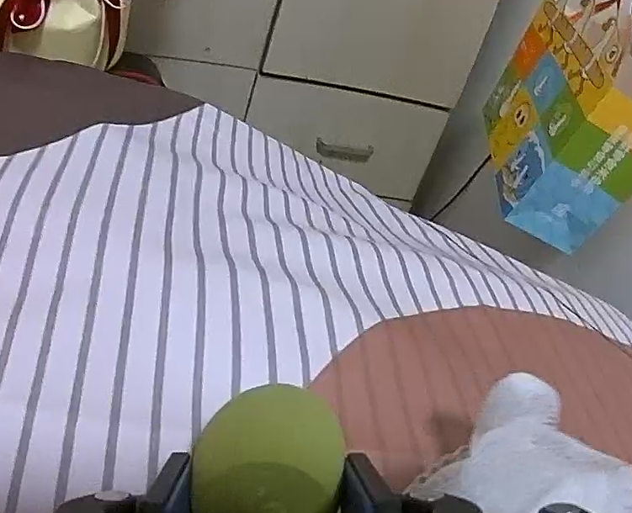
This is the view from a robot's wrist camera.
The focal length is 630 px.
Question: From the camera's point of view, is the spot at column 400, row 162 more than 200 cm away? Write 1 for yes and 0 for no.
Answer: 0

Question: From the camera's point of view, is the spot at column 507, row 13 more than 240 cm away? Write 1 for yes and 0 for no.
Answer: 0

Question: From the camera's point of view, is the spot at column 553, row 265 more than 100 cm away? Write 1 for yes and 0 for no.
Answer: 0

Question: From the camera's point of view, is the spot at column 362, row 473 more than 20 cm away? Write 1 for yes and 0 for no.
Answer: 0

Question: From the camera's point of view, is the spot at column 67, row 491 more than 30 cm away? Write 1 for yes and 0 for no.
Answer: 0

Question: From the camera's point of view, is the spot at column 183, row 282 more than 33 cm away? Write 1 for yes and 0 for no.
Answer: 0

